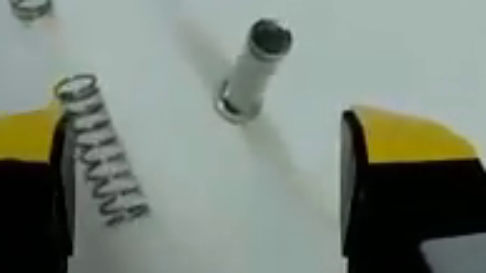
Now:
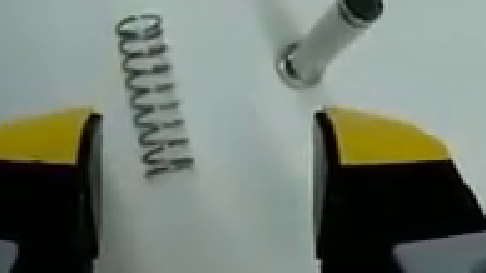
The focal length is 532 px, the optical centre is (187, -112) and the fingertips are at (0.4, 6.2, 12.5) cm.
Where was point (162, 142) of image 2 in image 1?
[114, 192]
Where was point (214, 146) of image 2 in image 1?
[164, 189]
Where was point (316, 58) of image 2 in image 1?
[251, 93]
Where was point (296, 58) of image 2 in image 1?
[232, 95]
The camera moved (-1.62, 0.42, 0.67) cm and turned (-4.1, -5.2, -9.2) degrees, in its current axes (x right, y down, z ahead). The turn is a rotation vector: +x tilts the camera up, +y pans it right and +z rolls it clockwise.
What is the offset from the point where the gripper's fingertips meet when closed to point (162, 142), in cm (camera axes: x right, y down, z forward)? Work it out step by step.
In image 1: (114, 192)
Lens distortion: too large to triangulate
Depth by eye ≈ 15.2 cm
Right of the camera ≈ -0.8 cm
Down from the camera ≈ 7.9 cm
Offset = (right, down, depth) - fingertips = (-0.8, 7.9, 15.2) - (0.4, 6.2, 12.5) = (-1.2, 1.7, 2.7) cm
Would the fingertips close on that exact spot? no
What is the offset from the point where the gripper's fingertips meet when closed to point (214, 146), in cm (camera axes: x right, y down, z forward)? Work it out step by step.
In image 1: (164, 189)
Lens distortion: too large to triangulate
Depth by eye ≈ 15.3 cm
Right of the camera ≈ 0.9 cm
Down from the camera ≈ 8.1 cm
Offset = (right, down, depth) - fingertips = (0.9, 8.1, 15.3) - (0.4, 6.2, 12.5) = (0.5, 1.9, 2.8) cm
Would the fingertips close on that exact spot? no
